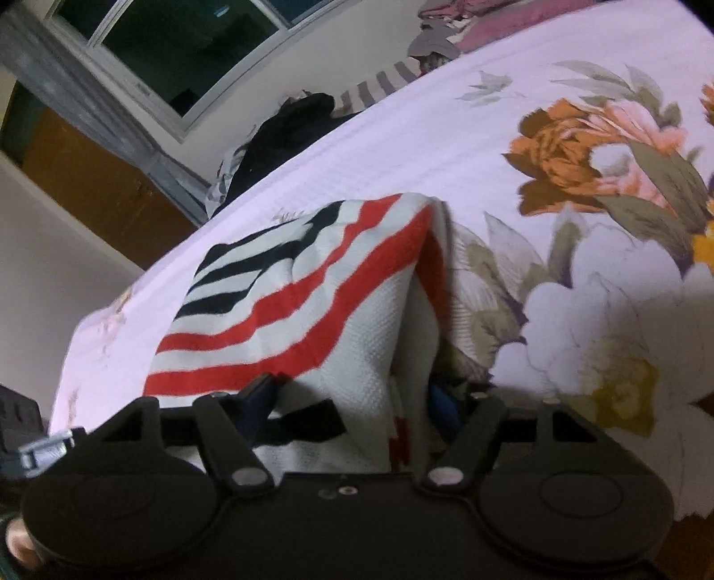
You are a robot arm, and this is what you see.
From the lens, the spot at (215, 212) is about 1160 mm away.
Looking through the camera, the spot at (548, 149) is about 168 mm away.
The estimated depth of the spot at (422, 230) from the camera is 152 mm.
